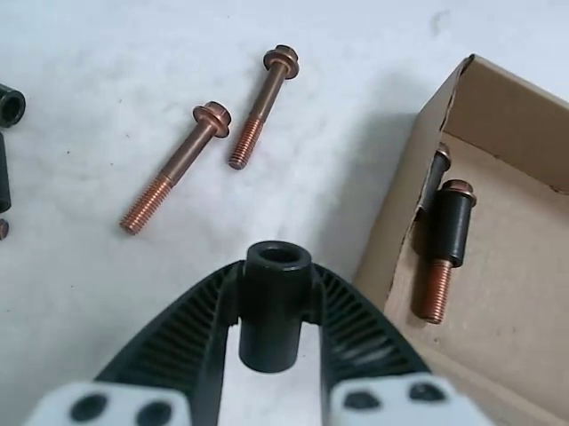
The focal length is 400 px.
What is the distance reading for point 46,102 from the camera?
0.198 meters

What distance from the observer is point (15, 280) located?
16.8 centimetres

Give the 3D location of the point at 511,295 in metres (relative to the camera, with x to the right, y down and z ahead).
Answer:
(0.116, 0.044, 0.214)

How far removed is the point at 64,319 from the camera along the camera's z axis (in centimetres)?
16.7

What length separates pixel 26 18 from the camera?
210mm

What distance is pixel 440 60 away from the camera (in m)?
0.273

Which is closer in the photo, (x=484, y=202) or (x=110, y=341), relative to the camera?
(x=110, y=341)

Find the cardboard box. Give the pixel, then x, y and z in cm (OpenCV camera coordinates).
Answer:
(524, 293), at (12.5, 4.3, 21.6)

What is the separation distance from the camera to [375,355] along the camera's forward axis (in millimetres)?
88

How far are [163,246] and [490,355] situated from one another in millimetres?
168

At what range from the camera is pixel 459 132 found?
0.783 ft

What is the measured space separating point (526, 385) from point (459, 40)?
22.5 centimetres

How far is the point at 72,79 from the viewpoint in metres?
0.205

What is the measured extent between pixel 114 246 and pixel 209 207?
4.6 cm

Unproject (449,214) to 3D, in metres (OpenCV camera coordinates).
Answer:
(0.079, 0.001, 0.203)

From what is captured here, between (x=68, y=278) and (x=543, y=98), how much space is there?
238 mm

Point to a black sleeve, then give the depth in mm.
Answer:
[276, 302], 118 mm

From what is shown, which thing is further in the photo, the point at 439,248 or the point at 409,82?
the point at 409,82
